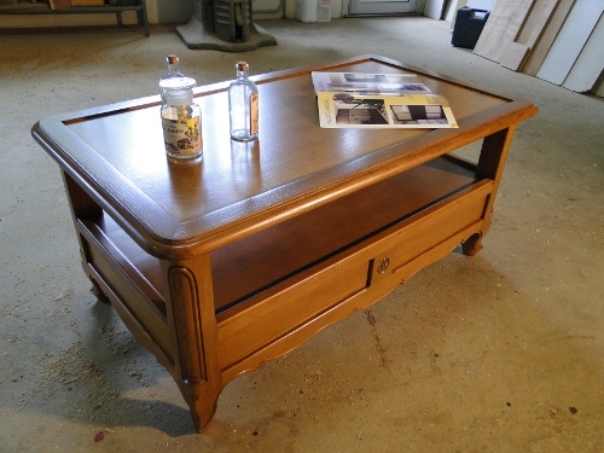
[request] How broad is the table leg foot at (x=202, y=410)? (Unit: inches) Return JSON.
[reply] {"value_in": 2.2}
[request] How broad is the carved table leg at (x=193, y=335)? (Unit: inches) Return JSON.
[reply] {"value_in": 3.6}
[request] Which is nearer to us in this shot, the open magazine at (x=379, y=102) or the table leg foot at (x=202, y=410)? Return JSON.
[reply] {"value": "table leg foot"}
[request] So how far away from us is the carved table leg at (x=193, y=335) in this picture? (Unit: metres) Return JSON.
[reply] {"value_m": 1.434}
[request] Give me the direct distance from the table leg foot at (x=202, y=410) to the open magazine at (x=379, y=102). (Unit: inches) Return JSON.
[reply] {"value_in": 34.7}
